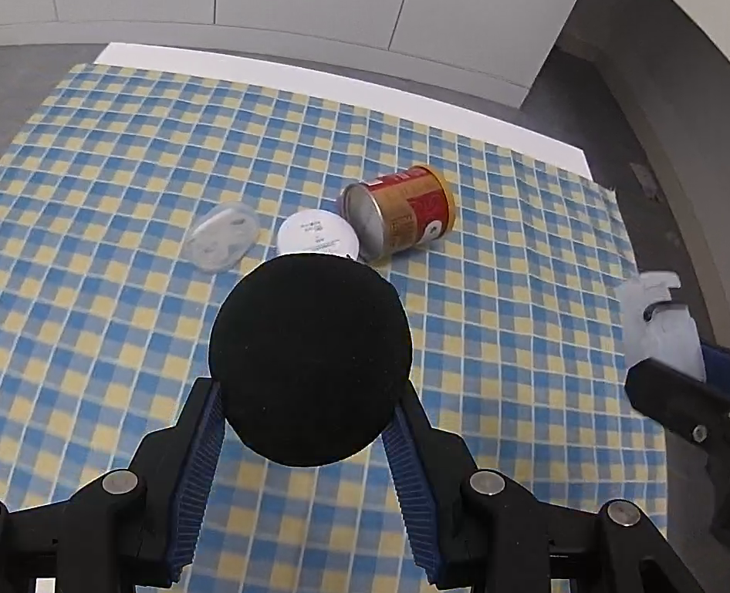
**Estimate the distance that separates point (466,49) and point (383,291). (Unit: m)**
about 1.225 m

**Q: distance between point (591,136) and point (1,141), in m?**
about 1.659 m

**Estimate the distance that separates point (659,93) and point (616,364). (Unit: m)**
about 1.505 m

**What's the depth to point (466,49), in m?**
about 1.120 m

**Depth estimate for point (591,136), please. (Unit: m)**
about 1.340 m

